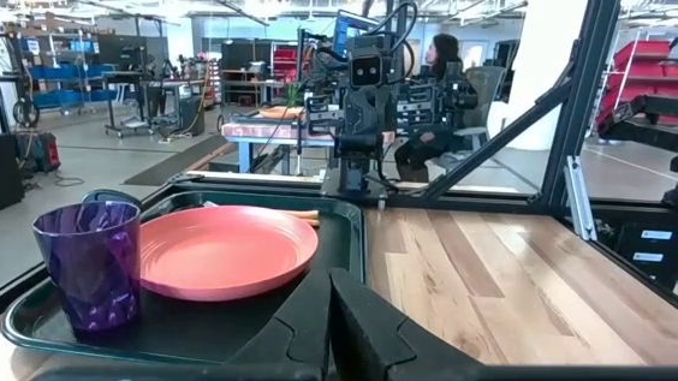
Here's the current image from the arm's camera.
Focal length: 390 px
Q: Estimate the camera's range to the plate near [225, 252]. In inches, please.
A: 21.3 in
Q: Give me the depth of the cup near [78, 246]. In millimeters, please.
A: 340 mm
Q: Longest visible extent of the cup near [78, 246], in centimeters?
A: 12.8 cm
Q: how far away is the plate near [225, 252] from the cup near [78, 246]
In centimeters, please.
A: 22.2 cm
